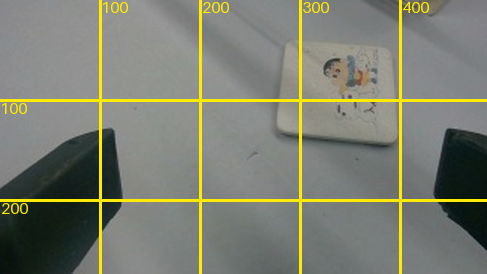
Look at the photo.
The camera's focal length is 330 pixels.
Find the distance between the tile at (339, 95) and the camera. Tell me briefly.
Somewhere near 16.5 centimeters.
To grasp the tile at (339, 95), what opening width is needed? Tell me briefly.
About 5.9 centimeters, judging by the image.
